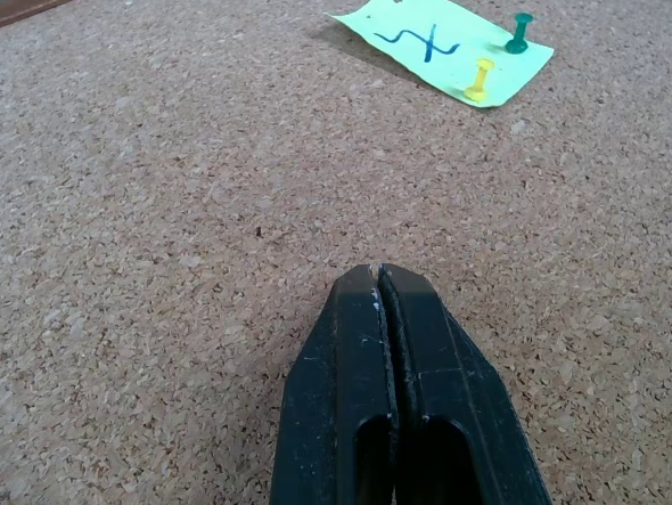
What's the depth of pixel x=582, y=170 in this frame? 13.3 centimeters
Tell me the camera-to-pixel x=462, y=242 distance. 11.8 centimeters
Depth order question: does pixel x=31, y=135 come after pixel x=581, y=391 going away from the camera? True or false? true
